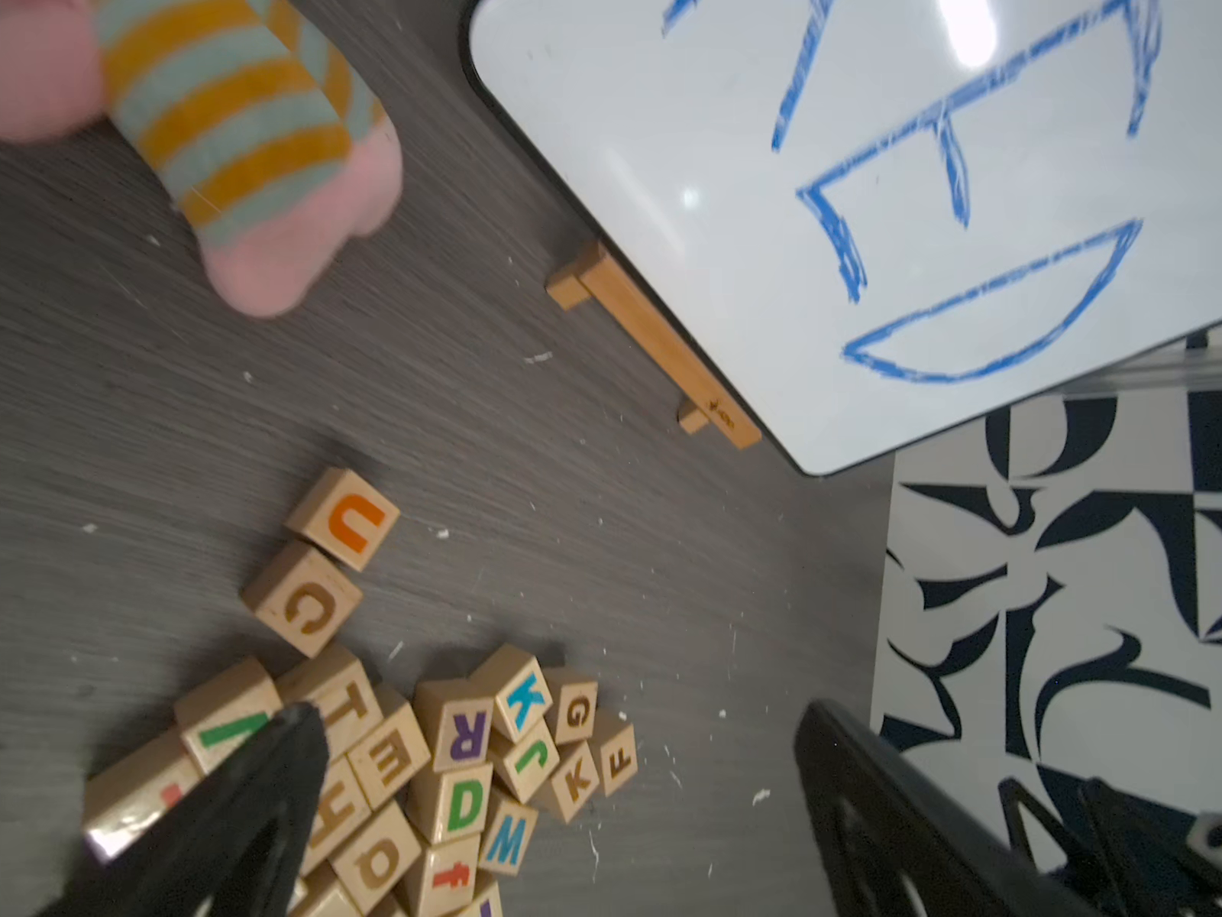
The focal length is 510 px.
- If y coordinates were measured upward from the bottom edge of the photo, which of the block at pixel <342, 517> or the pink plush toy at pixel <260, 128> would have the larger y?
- The pink plush toy.
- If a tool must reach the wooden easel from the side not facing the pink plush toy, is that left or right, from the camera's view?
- Right.
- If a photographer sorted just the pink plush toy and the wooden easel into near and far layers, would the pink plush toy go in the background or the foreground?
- The foreground.
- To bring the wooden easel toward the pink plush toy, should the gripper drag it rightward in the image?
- No.
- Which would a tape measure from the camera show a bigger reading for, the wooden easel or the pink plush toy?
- The wooden easel.
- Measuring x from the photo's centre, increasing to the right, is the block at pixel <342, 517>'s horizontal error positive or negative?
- Negative.
